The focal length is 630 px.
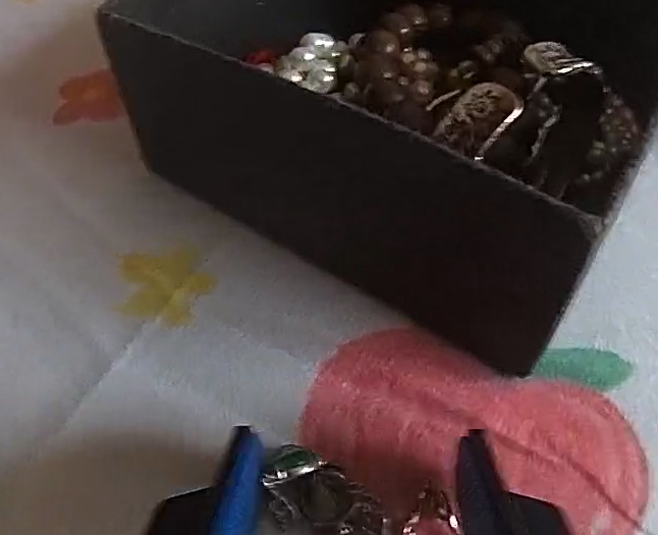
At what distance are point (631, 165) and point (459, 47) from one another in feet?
0.377

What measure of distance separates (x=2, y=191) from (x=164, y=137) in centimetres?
6.7

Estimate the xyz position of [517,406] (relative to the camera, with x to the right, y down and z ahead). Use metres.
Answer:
(0.043, 0.031, 0.136)

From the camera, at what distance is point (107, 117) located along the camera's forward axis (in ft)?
0.663

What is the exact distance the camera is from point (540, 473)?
126mm

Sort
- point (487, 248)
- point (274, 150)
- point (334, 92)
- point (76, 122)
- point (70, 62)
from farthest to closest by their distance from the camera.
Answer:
point (70, 62)
point (76, 122)
point (334, 92)
point (274, 150)
point (487, 248)

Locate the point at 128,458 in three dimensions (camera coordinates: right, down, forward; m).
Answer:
(-0.045, 0.042, 0.132)

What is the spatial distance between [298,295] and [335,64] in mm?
73

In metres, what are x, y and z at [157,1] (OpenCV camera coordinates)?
(-0.046, -0.071, 0.153)

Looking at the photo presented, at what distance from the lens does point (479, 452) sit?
0.109 m

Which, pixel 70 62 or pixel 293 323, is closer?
pixel 293 323

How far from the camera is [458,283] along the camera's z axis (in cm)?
12.7

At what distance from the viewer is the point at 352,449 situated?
0.132 meters

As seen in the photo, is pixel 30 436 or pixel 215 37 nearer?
pixel 30 436

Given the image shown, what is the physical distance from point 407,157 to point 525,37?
0.342 feet

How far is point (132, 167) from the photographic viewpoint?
186 mm

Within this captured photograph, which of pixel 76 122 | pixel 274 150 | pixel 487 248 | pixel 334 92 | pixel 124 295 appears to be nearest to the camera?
pixel 487 248

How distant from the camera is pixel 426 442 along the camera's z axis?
13.2 centimetres

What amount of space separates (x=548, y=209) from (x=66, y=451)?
4.54 inches

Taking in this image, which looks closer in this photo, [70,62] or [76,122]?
[76,122]

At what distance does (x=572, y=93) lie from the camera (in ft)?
0.413

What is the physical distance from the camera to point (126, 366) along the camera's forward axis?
0.478 ft
